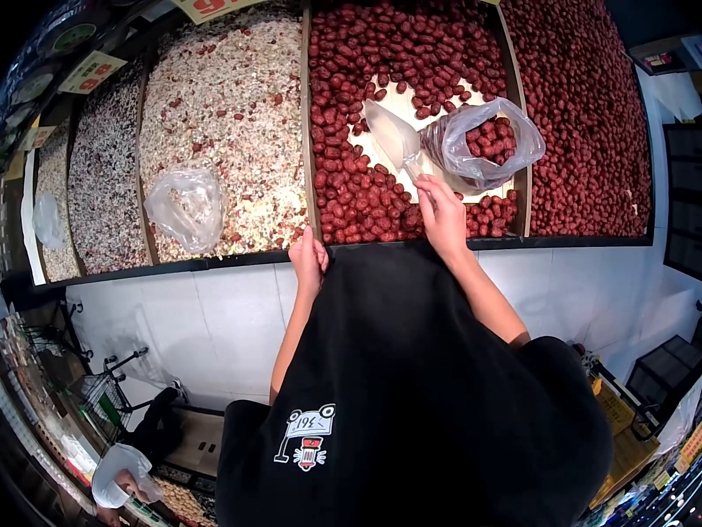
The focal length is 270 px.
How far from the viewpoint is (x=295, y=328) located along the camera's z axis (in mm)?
496

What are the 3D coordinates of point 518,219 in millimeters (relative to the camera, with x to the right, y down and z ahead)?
(421, -117, 582)

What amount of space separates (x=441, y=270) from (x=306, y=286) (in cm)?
25.9

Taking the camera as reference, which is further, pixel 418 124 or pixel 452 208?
pixel 418 124

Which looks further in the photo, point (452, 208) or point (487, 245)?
point (487, 245)

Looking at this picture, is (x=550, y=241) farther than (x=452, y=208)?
Yes

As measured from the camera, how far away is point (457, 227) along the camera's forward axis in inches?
16.44

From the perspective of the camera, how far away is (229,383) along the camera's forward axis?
167.0 centimetres

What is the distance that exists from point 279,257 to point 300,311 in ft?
0.608

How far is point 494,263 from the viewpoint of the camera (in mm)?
1438

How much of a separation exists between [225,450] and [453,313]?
0.353 m

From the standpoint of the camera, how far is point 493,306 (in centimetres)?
41.2

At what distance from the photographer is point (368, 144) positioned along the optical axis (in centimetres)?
57.8

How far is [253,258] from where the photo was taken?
2.054ft

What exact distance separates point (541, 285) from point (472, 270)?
4.839 feet

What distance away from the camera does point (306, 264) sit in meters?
0.524

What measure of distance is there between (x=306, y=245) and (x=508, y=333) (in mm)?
412

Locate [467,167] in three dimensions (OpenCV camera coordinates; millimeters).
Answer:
(197, -166, 410)

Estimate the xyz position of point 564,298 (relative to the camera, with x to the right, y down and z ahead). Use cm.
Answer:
(153.7, 23.7, 149.1)

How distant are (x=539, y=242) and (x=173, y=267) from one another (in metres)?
0.997

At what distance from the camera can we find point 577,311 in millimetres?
1483
